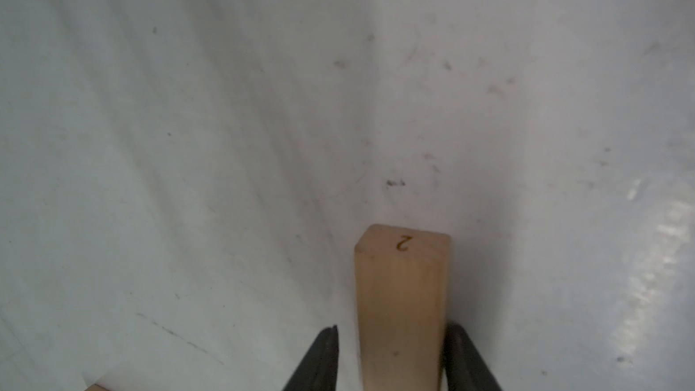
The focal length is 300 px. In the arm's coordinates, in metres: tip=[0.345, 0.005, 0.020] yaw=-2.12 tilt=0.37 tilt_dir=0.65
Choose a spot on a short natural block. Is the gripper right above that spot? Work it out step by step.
Short natural block: at (401, 322)
Where the gripper would land: (393, 342)
Offset right in the picture ~ 0.006 m
Offset up in the picture ~ 0.019 m
Picture right, in the arm's axes = (cos(yaw), sin(yaw)) = (cos(-2.12), sin(-2.12)) = (-0.522, -0.853)
Picture up, in the arm's axes = (-sin(yaw), cos(yaw)) = (0.853, -0.522)
Move = offset right * picture right + offset up * picture up = 0.006 * (-0.522, -0.853) + 0.019 * (0.853, -0.522) = (0.013, -0.015) m
Goal = tip + move = (0.345, 0.005) + (0.013, -0.015) = (0.358, -0.010) m
Length of the move = sqrt(0.013**2 + (-0.015)**2) = 0.01985 m
Lined up (within 0.02 m)? 0.01985 < 0.02, so yes
